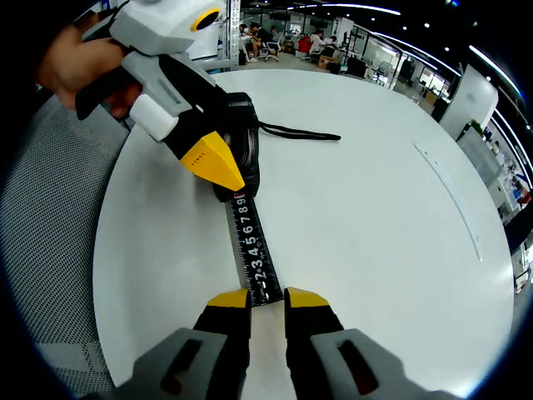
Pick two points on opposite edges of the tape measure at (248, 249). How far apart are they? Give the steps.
Real size ≈ 2.6 cm
Edge pixels: (235, 254), (266, 244)
Size in the image = √((266 − 235)² + (254 − 244)²) = 33 px
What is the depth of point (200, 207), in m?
0.160
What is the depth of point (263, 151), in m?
0.207
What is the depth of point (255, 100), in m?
0.291
